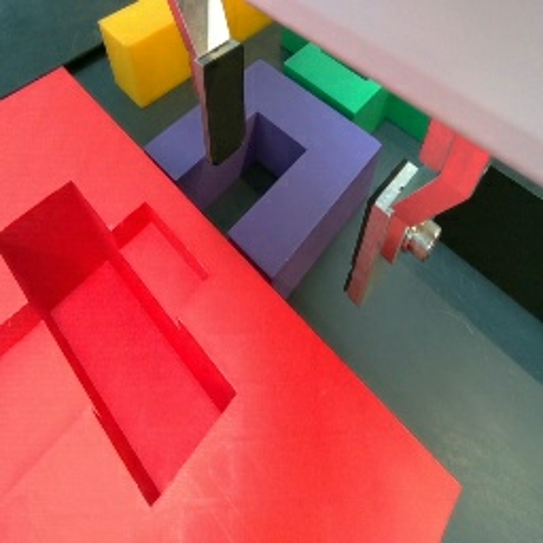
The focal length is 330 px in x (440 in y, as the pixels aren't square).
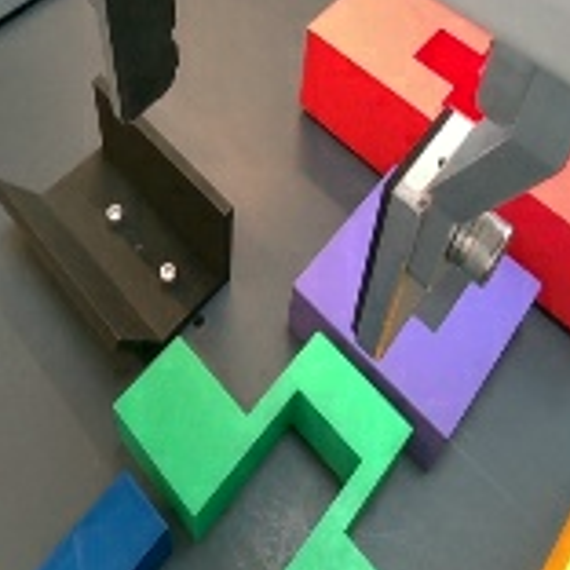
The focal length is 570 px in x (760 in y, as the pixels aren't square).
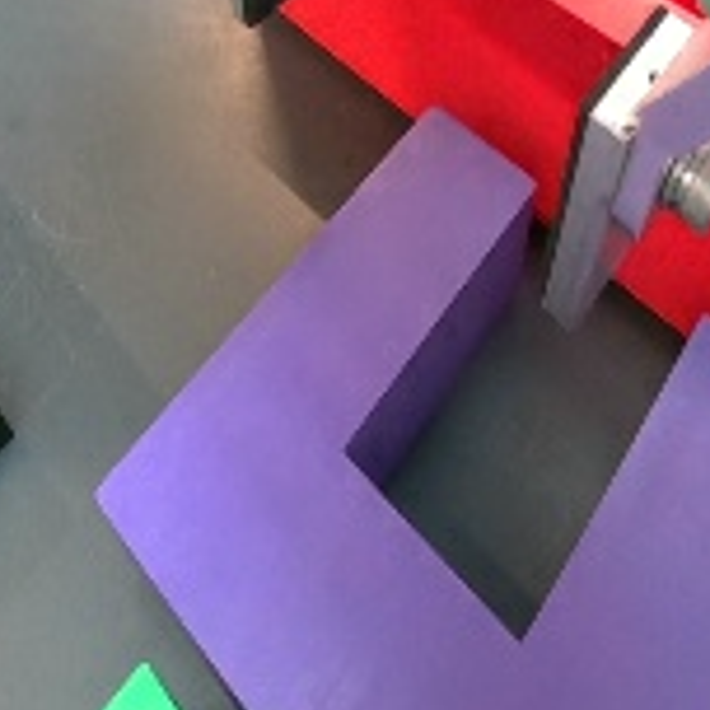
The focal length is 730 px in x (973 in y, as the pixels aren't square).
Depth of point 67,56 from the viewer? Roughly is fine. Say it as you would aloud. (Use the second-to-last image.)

Forty-three centimetres

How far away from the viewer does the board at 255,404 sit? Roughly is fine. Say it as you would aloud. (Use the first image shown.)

Ten centimetres

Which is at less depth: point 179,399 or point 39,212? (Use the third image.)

Point 179,399

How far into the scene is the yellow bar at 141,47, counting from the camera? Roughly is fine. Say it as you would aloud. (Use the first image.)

Twenty-three centimetres

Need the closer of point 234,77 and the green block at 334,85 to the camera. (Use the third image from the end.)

Point 234,77

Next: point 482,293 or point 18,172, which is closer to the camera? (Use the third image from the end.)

Point 18,172

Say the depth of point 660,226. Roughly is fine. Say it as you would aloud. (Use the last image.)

Sixteen centimetres

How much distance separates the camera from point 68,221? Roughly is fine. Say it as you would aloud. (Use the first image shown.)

Fifteen centimetres

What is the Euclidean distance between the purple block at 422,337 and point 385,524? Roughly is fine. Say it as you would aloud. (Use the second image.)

Seven centimetres

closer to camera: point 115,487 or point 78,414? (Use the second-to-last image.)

Point 115,487

